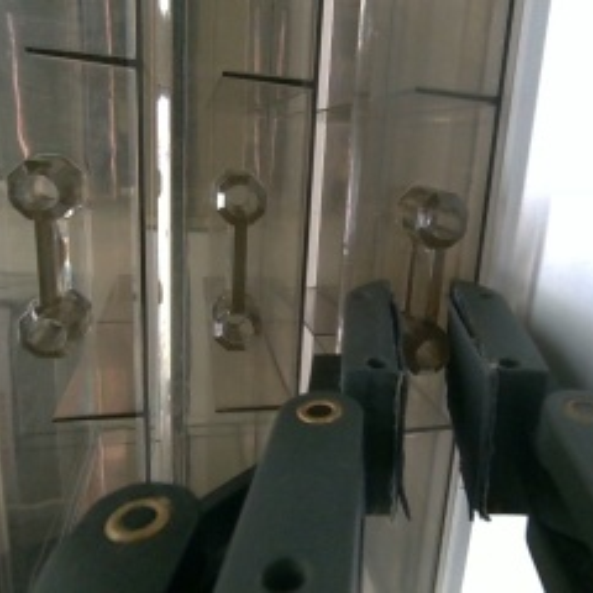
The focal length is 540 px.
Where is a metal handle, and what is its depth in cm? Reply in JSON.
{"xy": [45, 181], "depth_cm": 7.8}
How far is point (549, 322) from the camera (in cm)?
8.4
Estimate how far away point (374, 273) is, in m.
0.099
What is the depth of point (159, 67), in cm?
8.1
